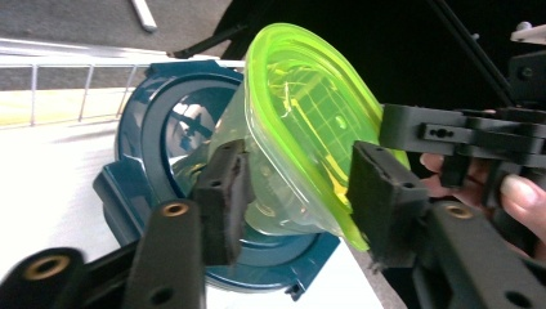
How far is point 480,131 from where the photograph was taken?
149mm

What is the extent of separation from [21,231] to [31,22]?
132.0cm

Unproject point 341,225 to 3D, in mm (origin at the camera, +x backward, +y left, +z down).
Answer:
(-96, -24, 24)

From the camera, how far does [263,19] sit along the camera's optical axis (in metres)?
1.40

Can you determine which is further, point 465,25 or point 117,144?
point 465,25

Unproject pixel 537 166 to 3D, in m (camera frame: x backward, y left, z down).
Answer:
(-0.143, -0.137, 0.006)

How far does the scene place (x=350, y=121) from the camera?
0.17 metres

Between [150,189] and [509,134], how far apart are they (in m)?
0.18

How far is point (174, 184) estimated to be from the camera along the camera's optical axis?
133mm

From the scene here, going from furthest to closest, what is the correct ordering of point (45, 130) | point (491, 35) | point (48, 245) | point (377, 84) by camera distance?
point (377, 84)
point (491, 35)
point (45, 130)
point (48, 245)

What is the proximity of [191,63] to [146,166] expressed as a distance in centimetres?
8.5

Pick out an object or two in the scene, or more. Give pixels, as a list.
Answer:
- green-lidded container [303,129]

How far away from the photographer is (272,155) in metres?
0.09

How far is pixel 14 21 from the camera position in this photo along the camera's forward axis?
1.02 m

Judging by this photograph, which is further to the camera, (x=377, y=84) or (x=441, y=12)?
(x=377, y=84)

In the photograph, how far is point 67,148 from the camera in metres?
0.18

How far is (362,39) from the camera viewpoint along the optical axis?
115.4cm

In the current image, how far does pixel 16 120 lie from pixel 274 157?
0.18 m
